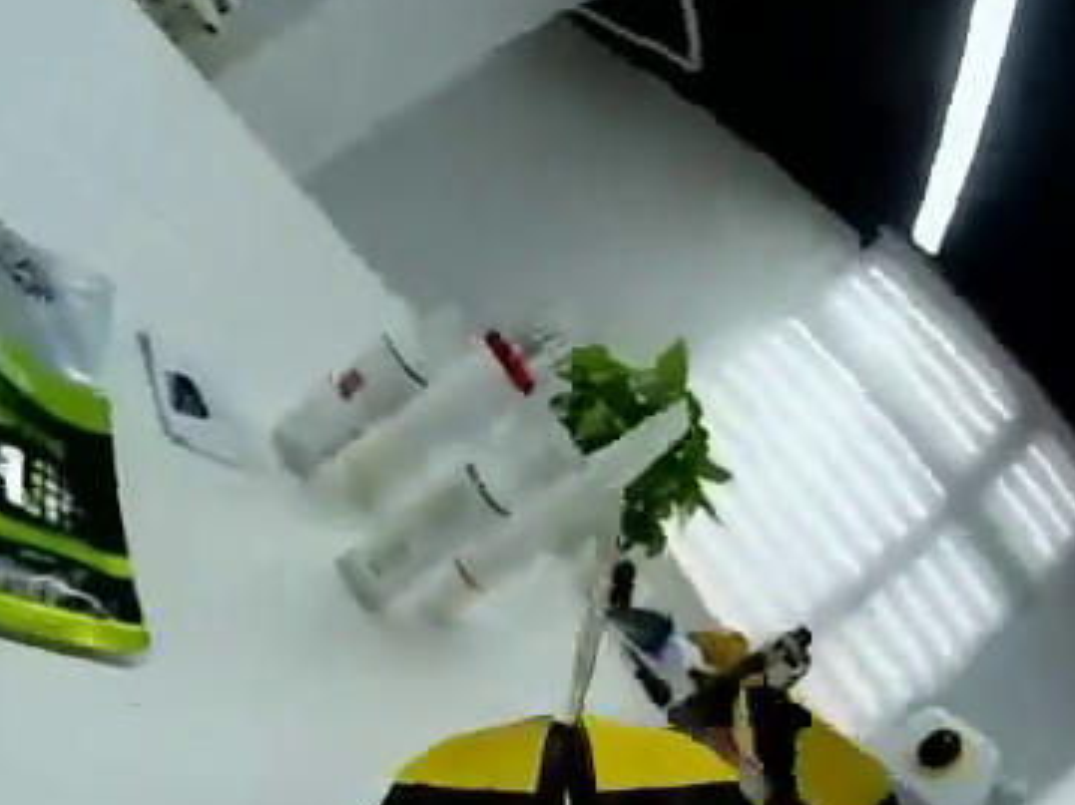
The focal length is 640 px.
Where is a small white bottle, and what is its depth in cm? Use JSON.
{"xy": [480, 495], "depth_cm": 28.1}
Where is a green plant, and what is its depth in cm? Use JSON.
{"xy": [606, 393], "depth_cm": 106.6}
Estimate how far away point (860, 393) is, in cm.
249.5
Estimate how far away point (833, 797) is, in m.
0.16
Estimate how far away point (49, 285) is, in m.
0.18
